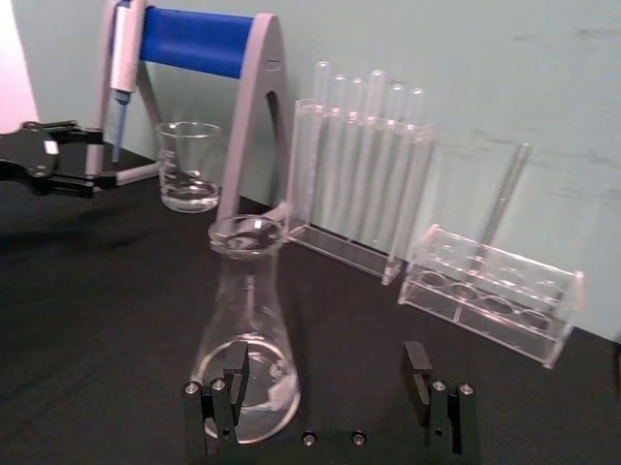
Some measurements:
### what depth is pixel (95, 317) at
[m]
0.357 meters

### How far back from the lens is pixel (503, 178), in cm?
41.0 centimeters

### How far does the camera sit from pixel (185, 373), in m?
0.312 meters

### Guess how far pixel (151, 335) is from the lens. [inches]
13.5 inches

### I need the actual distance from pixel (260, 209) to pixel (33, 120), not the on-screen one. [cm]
78.4 centimeters

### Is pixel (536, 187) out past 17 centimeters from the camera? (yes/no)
yes

